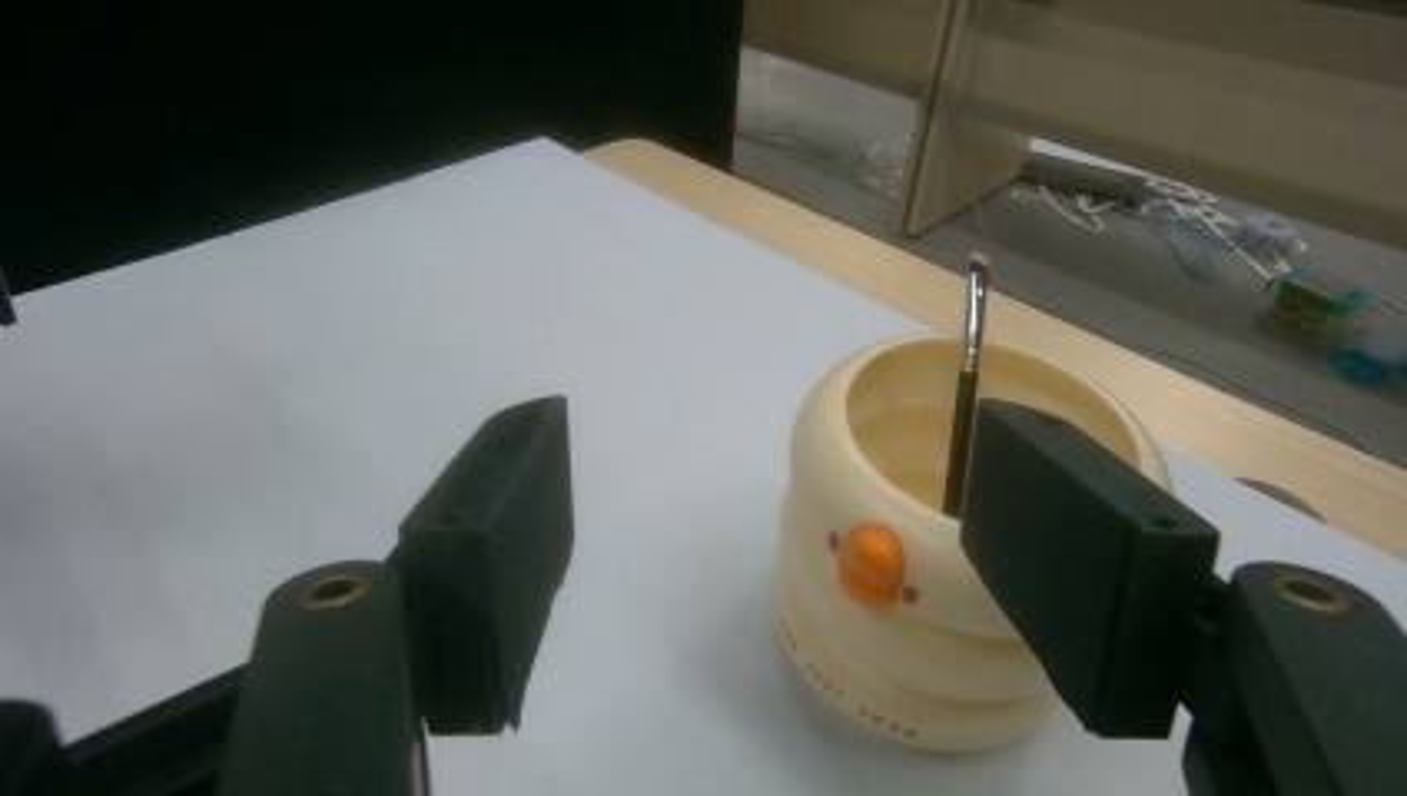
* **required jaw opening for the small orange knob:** 1.6 centimetres.
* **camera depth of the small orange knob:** 17.4 centimetres.
